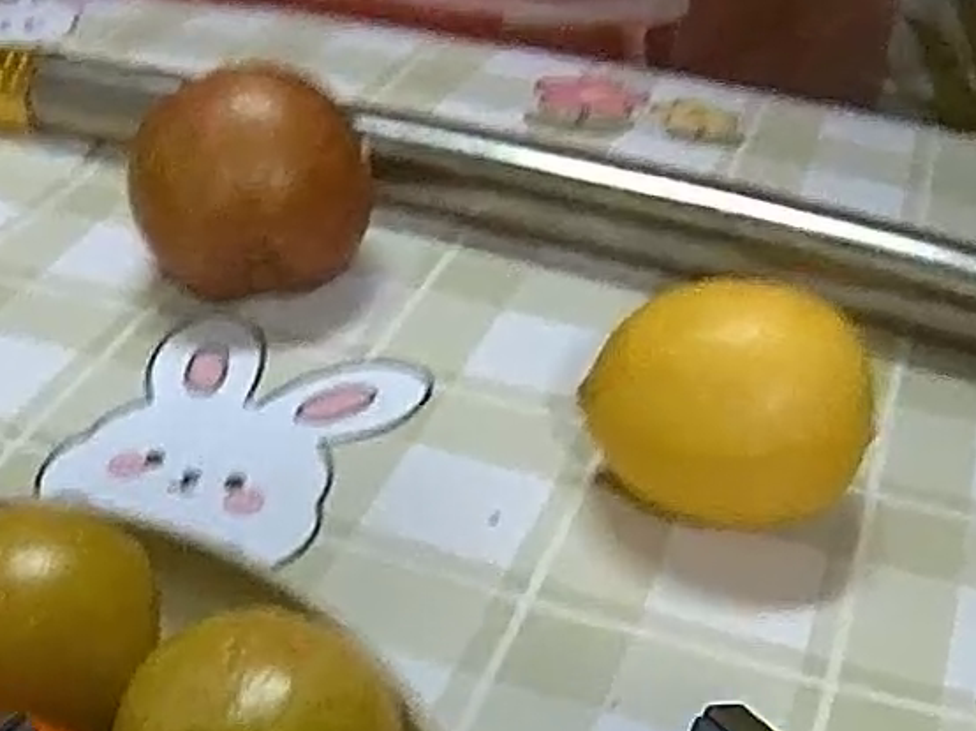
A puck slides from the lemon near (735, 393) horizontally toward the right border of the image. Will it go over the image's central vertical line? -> no
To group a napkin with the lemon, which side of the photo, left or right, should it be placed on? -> right
